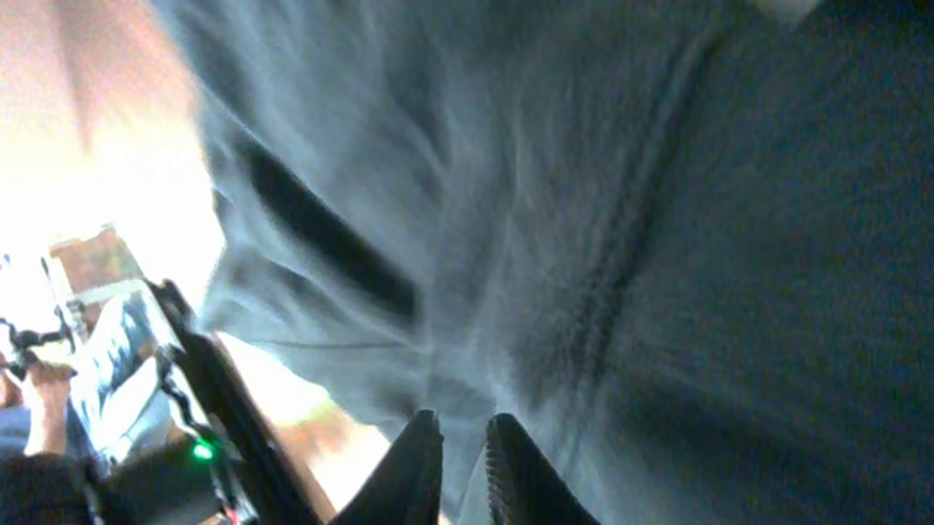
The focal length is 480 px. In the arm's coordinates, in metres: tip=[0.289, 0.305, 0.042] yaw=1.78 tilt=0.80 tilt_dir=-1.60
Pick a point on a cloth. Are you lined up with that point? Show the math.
Cloth: pixel (575, 203)
Spot straight below the gripper: (559, 376)
Offset right in the picture ≈ 0.001 m
Offset up in the picture ≈ 0.044 m
Picture right, in the arm's axes = (cos(yaw), sin(yaw)) = (cos(1.78), sin(1.78)) = (-0.208, 0.978)
Picture up, in the arm's axes = (-sin(yaw), cos(yaw)) = (-0.978, -0.208)
Move = offset right × picture right + offset up × picture up = 0.001 × (-0.208, 0.978) + 0.044 × (-0.978, -0.208) = (-0.043, -0.008) m
Goal = tip + move = (0.289, 0.305) + (-0.043, -0.008) = (0.246, 0.297) m
Distance to move = √((-0.043)² + (-0.008)²) = 0.044 m
Lined up (within 0.02 m)? 0.044 ≥ 0.02, so no
